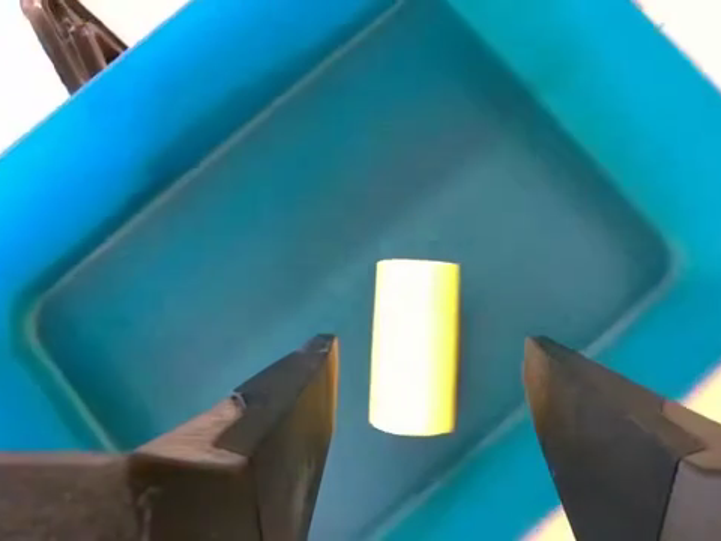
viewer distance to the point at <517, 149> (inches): 8.1
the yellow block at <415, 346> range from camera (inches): 7.3
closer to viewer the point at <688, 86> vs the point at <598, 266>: point at <688, 86>
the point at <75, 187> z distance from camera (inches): 7.4
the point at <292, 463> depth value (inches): 2.8
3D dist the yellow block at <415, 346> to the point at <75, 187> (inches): 5.5
